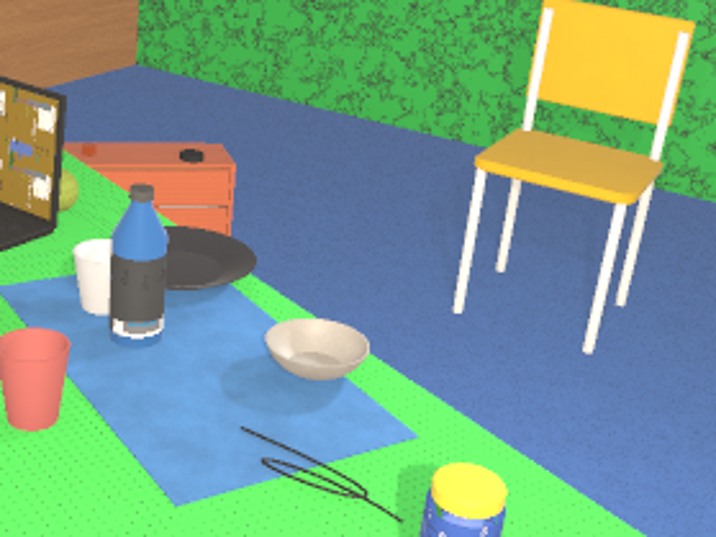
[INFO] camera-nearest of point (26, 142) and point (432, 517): point (432, 517)
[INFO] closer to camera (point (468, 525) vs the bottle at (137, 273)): point (468, 525)
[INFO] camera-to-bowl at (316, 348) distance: 1.4 metres
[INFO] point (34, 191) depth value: 1.6 metres
